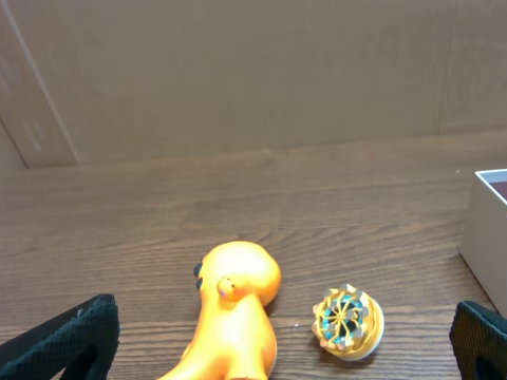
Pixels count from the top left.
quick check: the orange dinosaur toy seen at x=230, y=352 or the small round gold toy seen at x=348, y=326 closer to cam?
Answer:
the orange dinosaur toy
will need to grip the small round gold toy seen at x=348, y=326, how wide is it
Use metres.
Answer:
0.050 m
